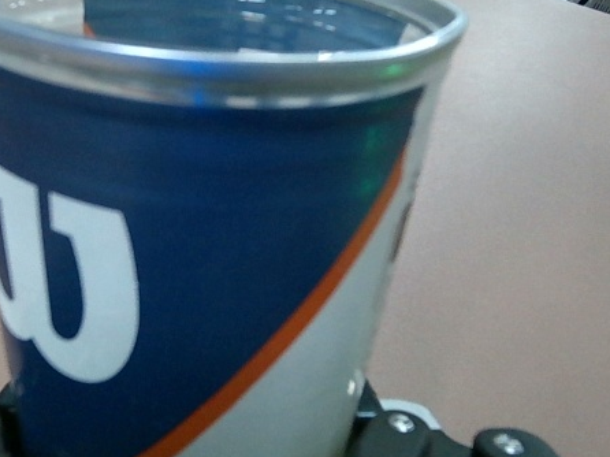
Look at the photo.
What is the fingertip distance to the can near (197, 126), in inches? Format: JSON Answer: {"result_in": 4.8}
